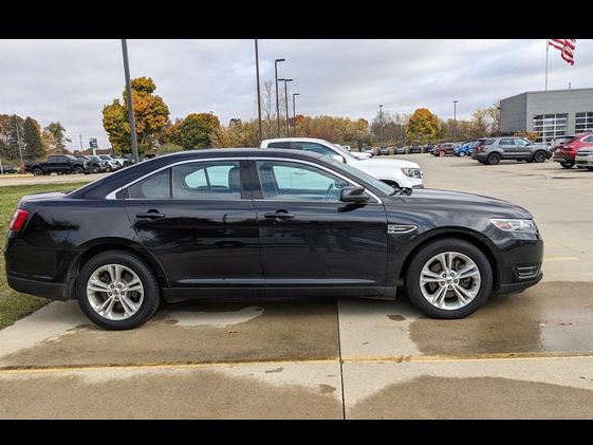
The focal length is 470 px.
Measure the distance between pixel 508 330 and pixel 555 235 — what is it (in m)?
4.85

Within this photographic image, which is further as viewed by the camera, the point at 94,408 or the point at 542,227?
the point at 542,227

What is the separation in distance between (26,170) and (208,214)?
174 ft

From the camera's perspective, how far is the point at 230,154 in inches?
180

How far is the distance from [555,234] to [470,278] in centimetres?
478

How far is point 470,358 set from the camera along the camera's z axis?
359cm

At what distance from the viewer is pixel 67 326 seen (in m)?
4.62

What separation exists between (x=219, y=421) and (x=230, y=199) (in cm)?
214

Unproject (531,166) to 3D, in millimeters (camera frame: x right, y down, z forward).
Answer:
(13708, -3272, 27538)

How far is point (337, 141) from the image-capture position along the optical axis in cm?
7671

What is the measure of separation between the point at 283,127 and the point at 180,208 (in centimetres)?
4554

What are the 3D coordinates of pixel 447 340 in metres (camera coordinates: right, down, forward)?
(1.27, 1.00, 3.94)

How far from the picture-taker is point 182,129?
2954 inches

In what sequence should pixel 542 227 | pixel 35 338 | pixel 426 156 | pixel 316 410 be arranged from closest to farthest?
pixel 316 410, pixel 35 338, pixel 542 227, pixel 426 156

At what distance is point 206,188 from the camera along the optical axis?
450 cm

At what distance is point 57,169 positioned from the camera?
131ft

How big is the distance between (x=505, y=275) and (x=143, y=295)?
3416 mm

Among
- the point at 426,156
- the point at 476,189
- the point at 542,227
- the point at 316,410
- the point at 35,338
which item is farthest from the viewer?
the point at 426,156

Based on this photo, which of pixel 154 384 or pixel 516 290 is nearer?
pixel 154 384

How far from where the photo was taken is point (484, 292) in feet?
14.4

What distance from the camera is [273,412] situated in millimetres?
2940

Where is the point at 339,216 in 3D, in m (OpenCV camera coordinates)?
(0.40, -0.06, 4.33)
